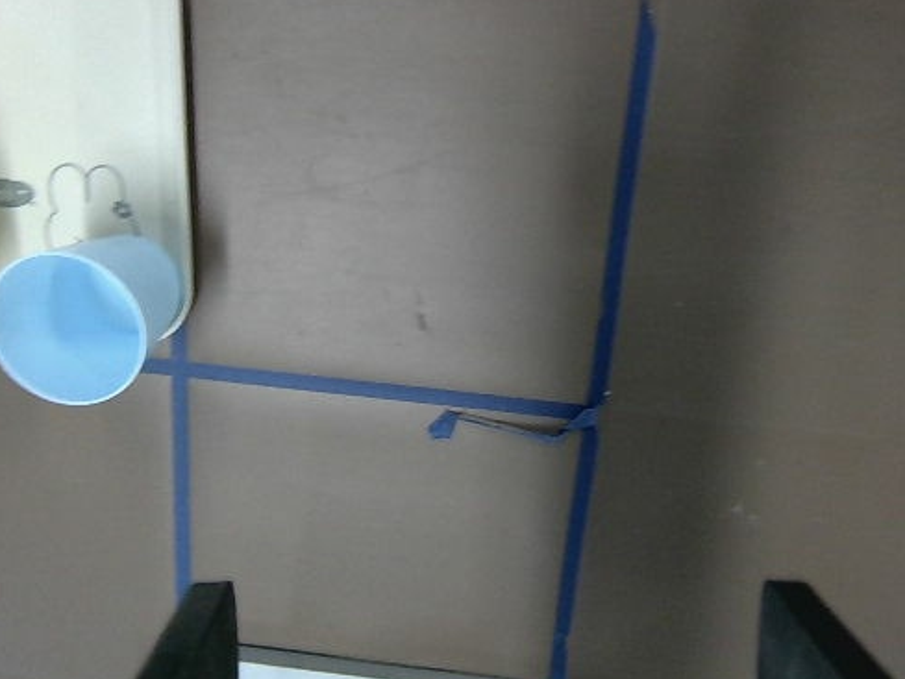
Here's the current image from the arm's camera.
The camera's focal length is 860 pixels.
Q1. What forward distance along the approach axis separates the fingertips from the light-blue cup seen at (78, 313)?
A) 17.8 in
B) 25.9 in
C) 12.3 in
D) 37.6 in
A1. C

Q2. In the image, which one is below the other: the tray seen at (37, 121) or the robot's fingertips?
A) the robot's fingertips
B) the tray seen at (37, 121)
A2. A

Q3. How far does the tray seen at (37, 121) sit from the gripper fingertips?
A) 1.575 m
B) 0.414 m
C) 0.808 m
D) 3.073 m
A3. B

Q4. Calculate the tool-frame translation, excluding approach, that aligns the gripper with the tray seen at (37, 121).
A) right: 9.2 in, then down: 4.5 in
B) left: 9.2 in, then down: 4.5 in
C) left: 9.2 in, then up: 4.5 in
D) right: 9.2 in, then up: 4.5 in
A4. C

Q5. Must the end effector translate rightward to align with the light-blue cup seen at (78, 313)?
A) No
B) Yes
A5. A

